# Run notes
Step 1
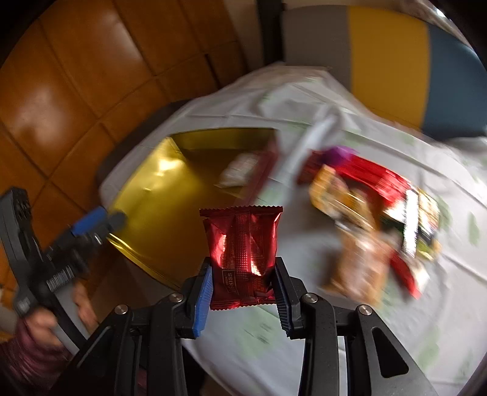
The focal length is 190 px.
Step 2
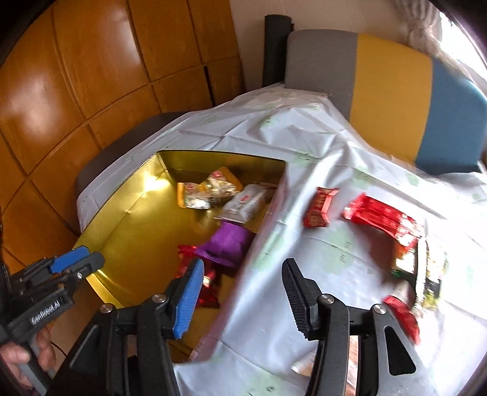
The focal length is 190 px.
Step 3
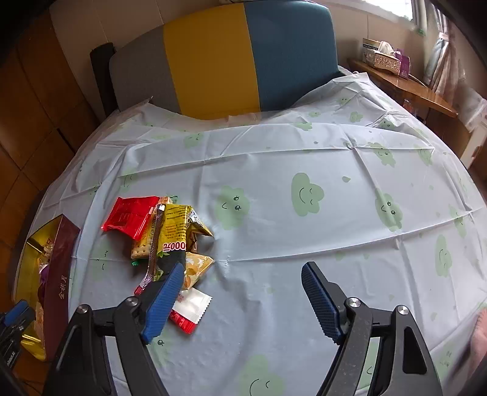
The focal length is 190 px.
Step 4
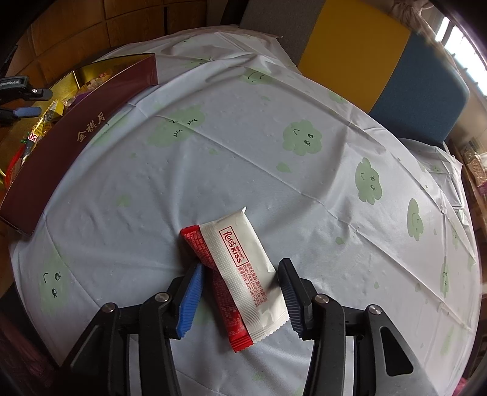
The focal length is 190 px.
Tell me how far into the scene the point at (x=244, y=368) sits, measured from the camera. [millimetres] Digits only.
92
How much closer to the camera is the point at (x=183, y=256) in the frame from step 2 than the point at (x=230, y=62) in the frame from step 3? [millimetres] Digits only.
386
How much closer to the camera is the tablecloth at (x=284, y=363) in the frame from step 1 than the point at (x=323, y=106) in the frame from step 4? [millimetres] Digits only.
78
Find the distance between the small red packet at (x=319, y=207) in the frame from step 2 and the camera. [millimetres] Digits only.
245
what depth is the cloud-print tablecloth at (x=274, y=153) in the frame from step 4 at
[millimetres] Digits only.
169
